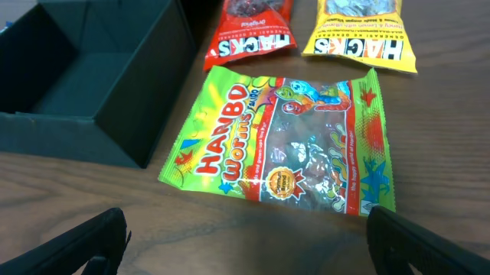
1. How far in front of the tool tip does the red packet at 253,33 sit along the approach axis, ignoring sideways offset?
approx. 25.2 cm
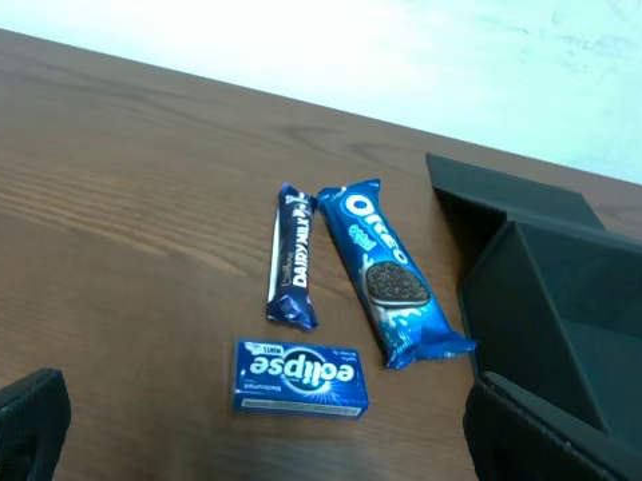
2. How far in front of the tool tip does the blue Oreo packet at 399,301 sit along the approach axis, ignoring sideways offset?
approx. 16.8 cm
